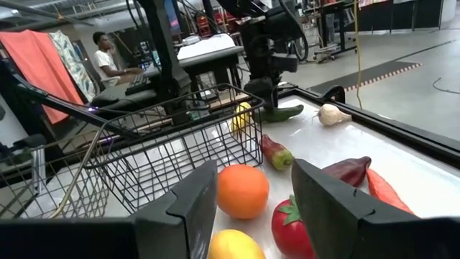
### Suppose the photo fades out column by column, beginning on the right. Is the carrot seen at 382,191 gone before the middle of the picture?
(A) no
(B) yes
B

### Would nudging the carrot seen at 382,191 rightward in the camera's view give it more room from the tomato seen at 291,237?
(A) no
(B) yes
B

